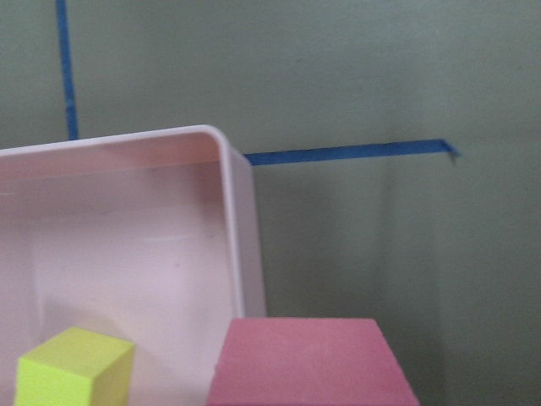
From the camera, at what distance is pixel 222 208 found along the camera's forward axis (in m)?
0.325

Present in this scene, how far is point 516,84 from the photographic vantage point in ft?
0.939

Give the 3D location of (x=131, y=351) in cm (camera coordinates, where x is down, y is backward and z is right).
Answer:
(13.0, -33.9, -12.2)

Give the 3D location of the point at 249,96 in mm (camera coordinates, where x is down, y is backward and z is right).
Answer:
(-86, -320, -18)

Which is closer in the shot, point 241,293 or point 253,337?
point 253,337

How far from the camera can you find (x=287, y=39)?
0.313 metres

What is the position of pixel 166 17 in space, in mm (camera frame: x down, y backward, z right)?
(-155, -329, -89)

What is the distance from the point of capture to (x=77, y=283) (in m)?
0.350

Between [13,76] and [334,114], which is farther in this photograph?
[13,76]

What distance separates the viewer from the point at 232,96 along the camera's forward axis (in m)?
0.322

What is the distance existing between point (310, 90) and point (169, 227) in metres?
0.163

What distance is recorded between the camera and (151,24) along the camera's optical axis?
331mm

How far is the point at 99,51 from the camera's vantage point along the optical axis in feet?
1.116

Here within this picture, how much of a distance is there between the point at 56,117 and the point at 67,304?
0.555 ft

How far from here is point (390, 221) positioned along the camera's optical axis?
305mm

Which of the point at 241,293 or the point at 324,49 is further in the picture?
the point at 324,49

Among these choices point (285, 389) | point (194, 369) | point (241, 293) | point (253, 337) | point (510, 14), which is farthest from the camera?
point (194, 369)

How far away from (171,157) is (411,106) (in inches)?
7.36

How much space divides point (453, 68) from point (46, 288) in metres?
0.390

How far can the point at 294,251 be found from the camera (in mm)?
318

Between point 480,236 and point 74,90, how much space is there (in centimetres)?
35.8

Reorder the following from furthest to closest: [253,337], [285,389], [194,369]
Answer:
[194,369], [253,337], [285,389]

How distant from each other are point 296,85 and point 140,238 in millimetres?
184
